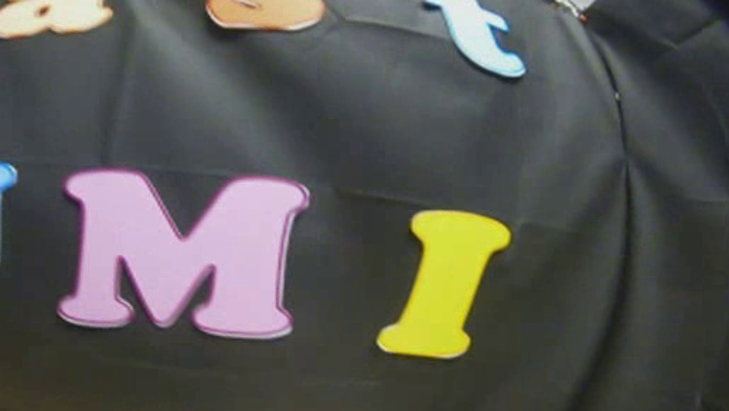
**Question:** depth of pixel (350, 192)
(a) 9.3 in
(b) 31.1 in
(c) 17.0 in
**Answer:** b

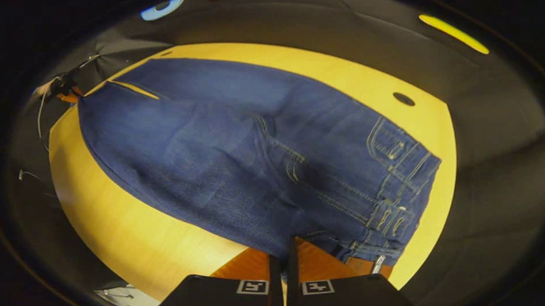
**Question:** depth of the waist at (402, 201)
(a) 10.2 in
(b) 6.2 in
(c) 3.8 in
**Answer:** b

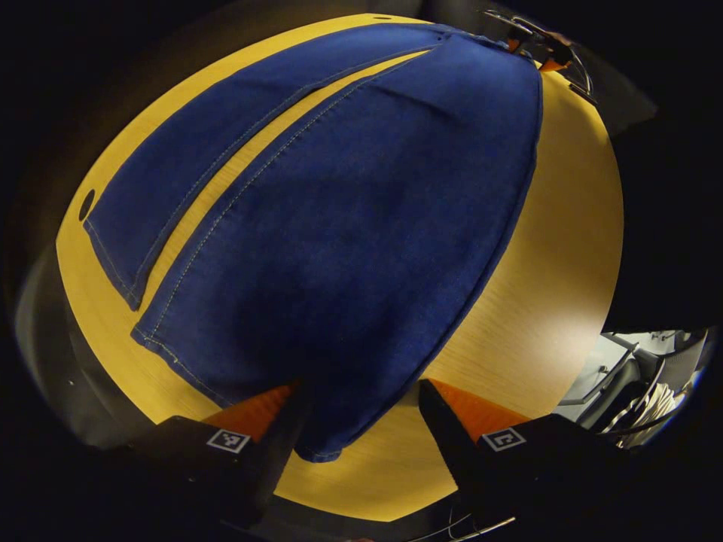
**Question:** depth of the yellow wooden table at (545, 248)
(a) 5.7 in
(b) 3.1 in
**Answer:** a

